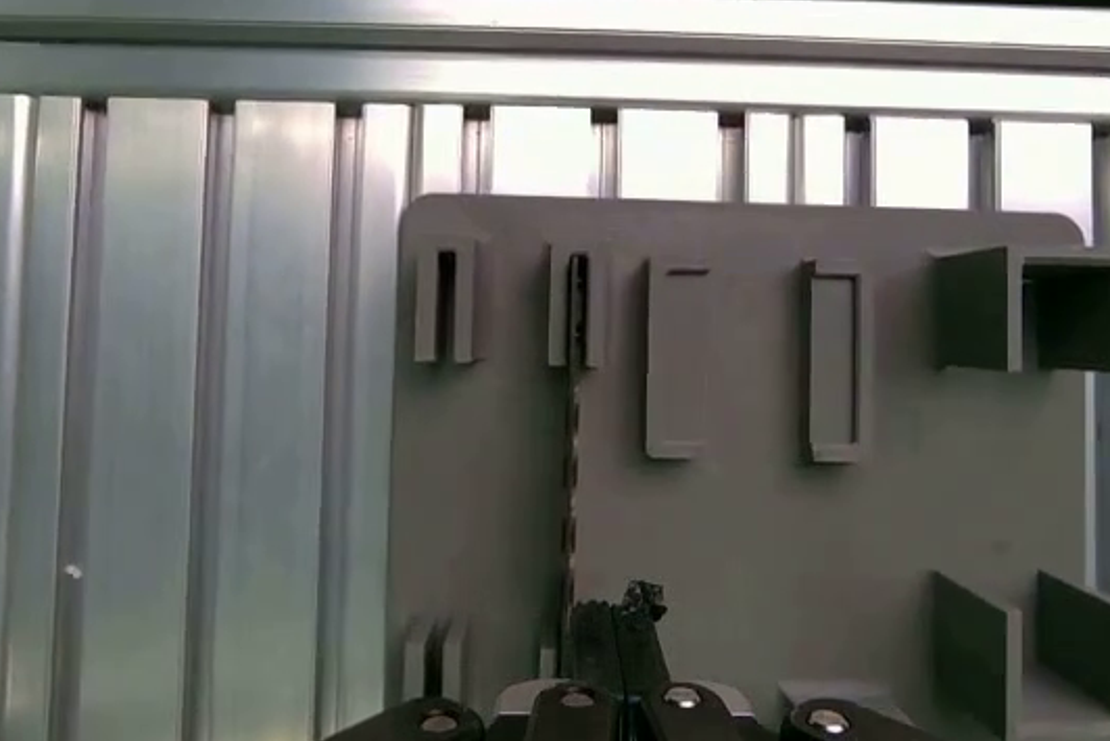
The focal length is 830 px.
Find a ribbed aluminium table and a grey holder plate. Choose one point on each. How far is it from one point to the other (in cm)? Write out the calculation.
Ribbed aluminium table: at (161, 399), depth ~ 24.9 cm
Grey holder plate: at (766, 545), depth ~ 24.5 cm
Gap across the image ~ 18.7 cm
Depth gap = 24.9 - 24.5 = 0.4 cm
Distance = sqrt(gap across the image**2 + depth gap**2) = sqrt(18.7**2 + 0.4**2) = 18.7 cm
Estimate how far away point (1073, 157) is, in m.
0.26
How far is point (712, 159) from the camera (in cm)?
25.6
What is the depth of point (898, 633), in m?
0.24
